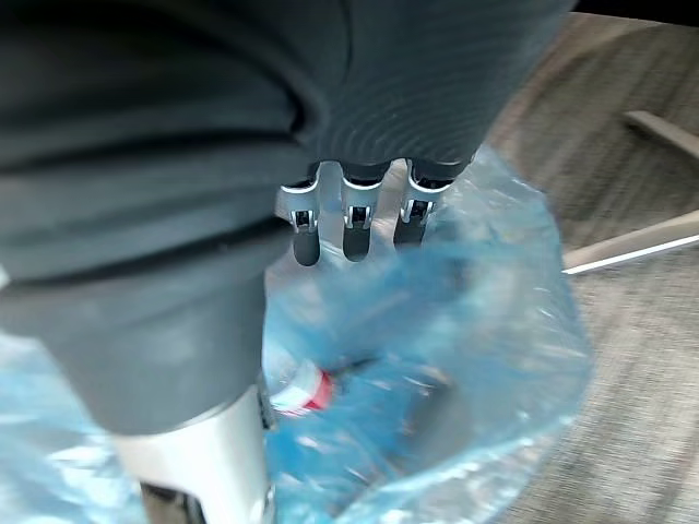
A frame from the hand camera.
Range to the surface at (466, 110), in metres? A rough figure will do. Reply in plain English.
0.07 meters from the camera.
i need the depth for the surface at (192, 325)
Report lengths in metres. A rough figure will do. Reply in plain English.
0.06 meters, roughly.
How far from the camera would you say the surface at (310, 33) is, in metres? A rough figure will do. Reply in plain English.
Looks like 0.05 meters.
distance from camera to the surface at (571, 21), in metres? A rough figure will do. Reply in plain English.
Its depth is about 0.59 meters.
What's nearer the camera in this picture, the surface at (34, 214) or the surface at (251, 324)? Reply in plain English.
The surface at (34, 214) is closer.
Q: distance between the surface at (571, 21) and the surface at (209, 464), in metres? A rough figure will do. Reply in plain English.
0.85 meters or so.
